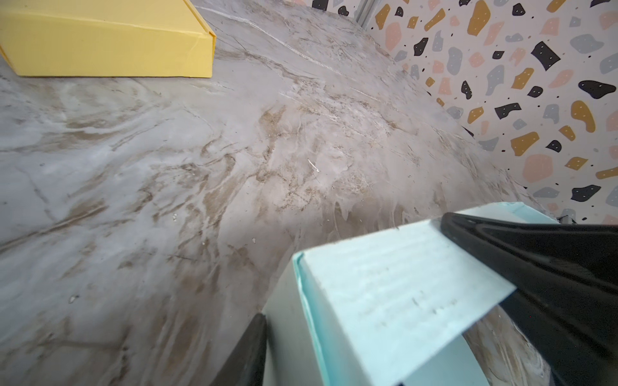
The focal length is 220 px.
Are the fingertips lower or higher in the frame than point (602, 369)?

higher

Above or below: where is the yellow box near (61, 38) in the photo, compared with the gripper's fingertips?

above

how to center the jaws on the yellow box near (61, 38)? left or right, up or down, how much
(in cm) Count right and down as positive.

-17.7, -11.8

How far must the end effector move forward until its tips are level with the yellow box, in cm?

13.6

